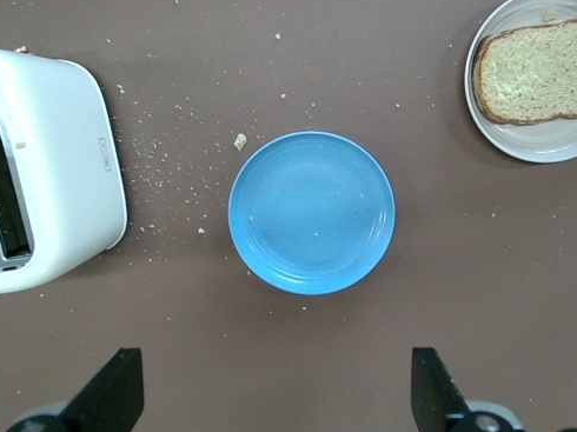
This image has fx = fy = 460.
Suppose the toaster moved straight down the image without any sideways drift. Would it end up in the left half of the frame?
A. no B. yes
B
To hold on to the toaster with a single half-width crop, which side should I cut away, right or left?
A. left B. right
B
